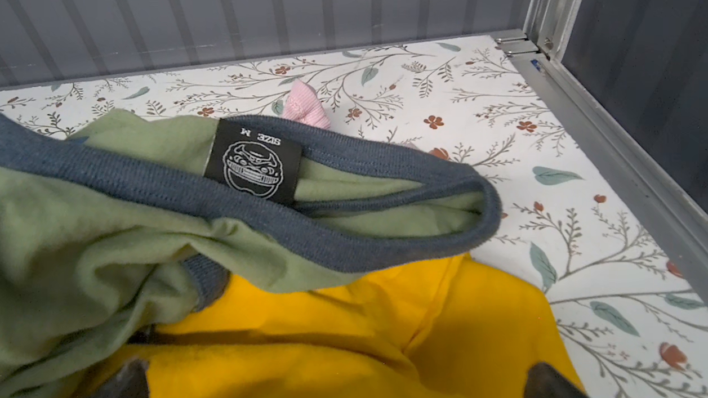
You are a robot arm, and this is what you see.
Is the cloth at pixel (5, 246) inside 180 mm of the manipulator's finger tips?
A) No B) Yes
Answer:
B)
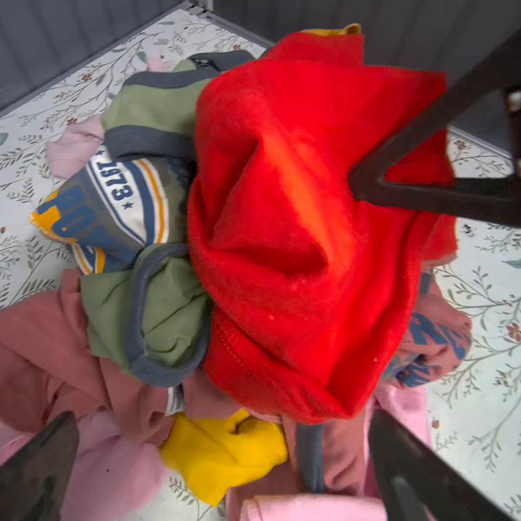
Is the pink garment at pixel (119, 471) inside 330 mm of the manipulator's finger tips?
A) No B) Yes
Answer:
B)
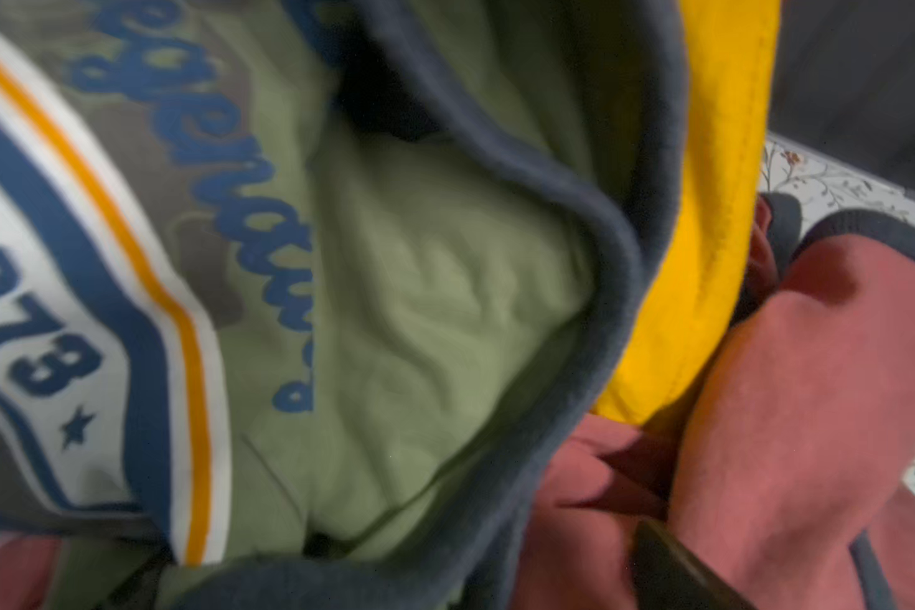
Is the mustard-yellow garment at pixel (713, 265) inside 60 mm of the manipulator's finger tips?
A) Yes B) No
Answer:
B)
